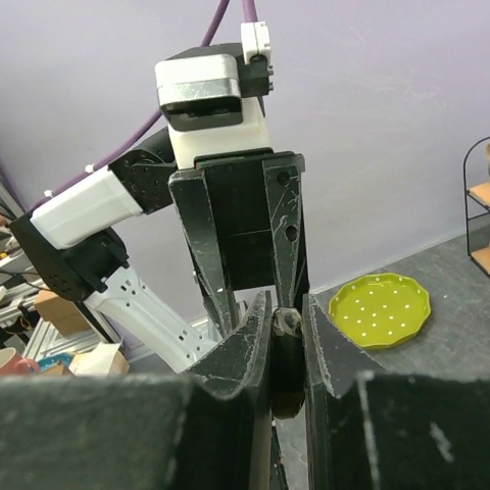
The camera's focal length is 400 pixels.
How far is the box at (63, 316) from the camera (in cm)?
97.1
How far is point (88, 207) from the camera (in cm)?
41.0
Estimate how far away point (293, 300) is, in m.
0.236
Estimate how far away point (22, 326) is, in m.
1.241
